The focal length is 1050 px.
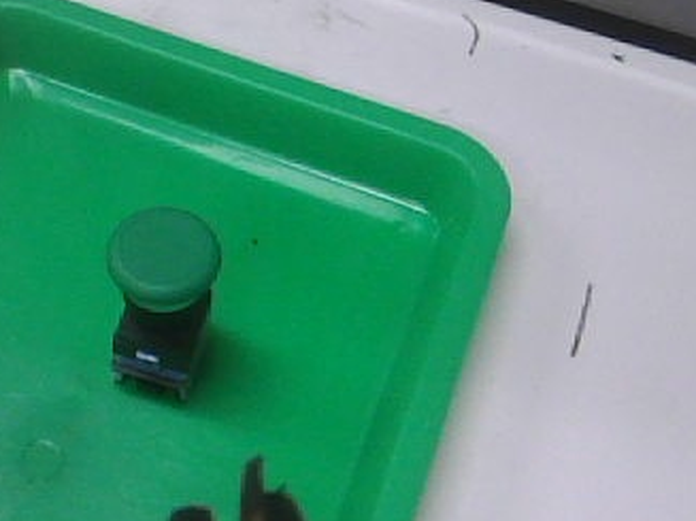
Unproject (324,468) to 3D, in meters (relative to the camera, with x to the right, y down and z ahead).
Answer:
(-0.009, 0.077, 0.387)

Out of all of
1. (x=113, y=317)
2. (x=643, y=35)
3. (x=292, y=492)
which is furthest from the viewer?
(x=643, y=35)

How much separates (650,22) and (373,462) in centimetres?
28.8

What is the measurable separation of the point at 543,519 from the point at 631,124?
208 mm

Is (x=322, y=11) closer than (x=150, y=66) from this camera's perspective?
No

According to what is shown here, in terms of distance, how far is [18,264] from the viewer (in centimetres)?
41.4

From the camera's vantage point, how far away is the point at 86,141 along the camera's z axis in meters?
0.456

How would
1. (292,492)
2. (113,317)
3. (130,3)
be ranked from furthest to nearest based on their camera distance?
1. (130,3)
2. (113,317)
3. (292,492)

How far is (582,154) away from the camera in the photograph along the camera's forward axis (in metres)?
0.499

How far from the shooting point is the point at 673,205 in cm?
49.0

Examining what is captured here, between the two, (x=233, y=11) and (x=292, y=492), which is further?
(x=233, y=11)

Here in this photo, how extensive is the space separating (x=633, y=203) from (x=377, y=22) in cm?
15.0

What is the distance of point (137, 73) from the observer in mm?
460

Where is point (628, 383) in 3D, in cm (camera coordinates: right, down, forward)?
(11.0, 4.9, 43.3)

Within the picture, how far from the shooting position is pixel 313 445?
0.392 m

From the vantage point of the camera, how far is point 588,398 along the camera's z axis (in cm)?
42.5

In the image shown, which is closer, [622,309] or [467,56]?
[622,309]

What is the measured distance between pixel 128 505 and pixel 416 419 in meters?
0.107

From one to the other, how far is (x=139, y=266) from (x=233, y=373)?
87 mm

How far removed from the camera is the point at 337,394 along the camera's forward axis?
406mm

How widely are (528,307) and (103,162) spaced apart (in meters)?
0.191

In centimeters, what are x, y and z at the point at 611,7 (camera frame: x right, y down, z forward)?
(12.7, -12.4, 54.2)

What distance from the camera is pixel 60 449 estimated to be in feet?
1.226
